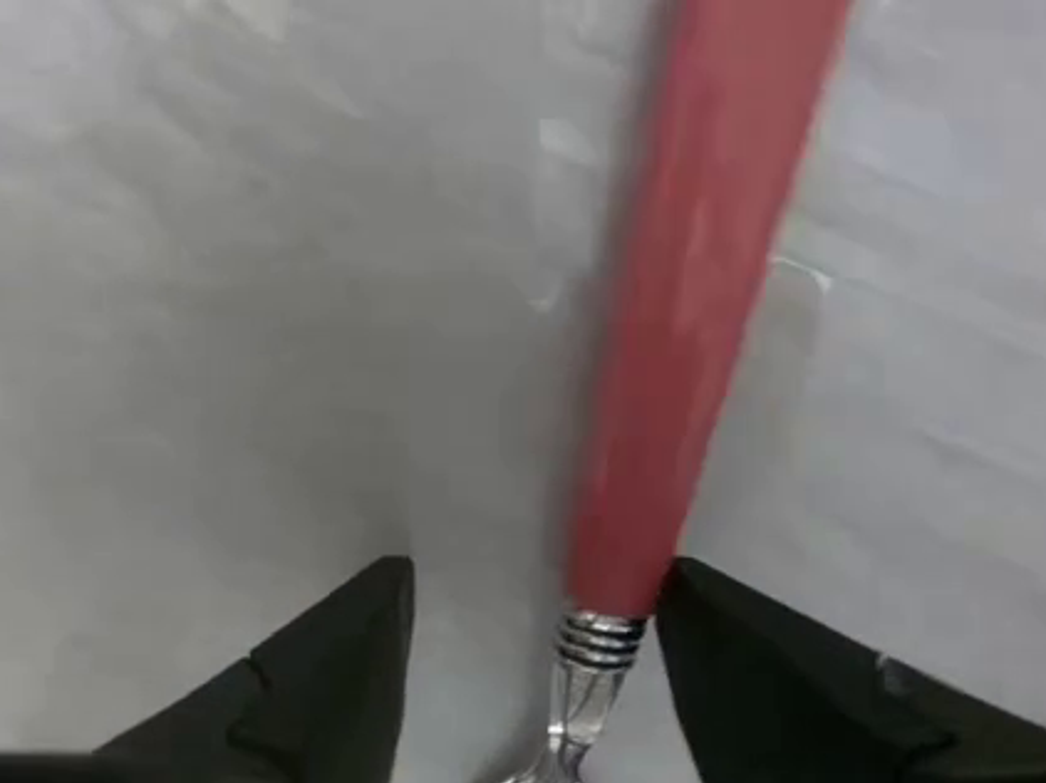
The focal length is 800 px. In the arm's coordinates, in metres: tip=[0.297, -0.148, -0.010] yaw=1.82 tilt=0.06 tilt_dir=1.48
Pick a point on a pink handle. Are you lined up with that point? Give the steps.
Pink handle: pixel (749, 45)
Spot straight below the gripper: (528, 586)
Error right in the picture ≈ 0.018 m
Error up in the picture ≈ 0.066 m
Picture right, in the arm's axes = (cos(yaw), sin(yaw)) = (cos(1.82), sin(1.82)) = (-0.247, 0.969)
Picture up, in the arm's axes = (-sin(yaw), cos(yaw)) = (-0.969, -0.247)
Move = error right × picture right + error up × picture up = 0.018 × (-0.247, 0.969) + 0.066 × (-0.969, -0.247) = (-0.068, 0.001) m
Target = tip + move = (0.297, -0.148) + (-0.068, 0.001) = (0.229, -0.147) m
Length of the move = √((-0.068)² + 0.001²) = 0.068 m
Lined up (within 0.02 m)? 0.068 ≥ 0.02, so no
